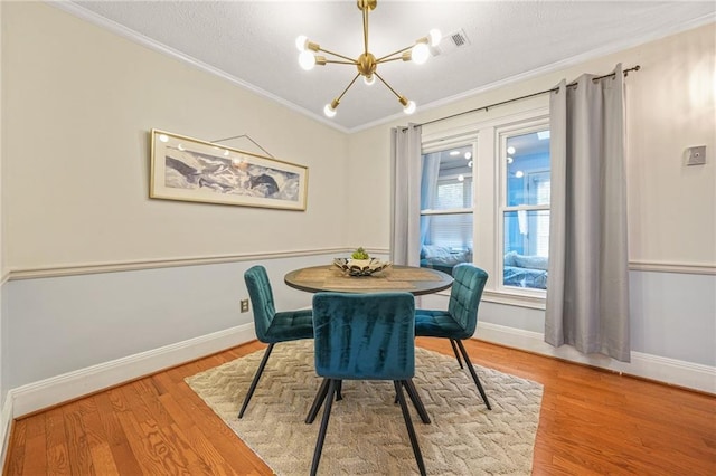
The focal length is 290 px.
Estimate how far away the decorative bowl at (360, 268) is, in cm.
182.8
